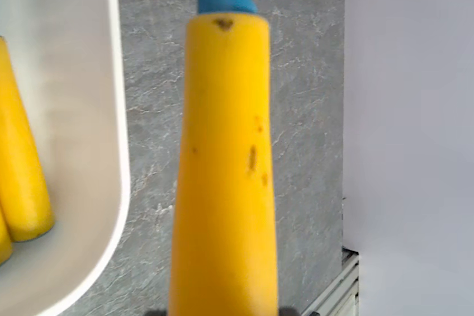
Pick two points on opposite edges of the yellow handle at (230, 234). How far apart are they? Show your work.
Real size ≈ 1.9 cm
Endpoints: (172, 234), (274, 234)
Size in pixels = 274 − 172 = 102 px
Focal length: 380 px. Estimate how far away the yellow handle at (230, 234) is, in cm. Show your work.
Depth = focal length × real size / size in pixels = 380 × 1.9 / 102 = 7.1 cm
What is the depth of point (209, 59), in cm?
7.1
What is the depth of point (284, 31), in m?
0.474
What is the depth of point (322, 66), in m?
0.577
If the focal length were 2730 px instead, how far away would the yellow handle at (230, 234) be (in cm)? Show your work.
Depth = focal length × real size / size in pixels = 2730 × 1.9 / 102 = 50.9 cm
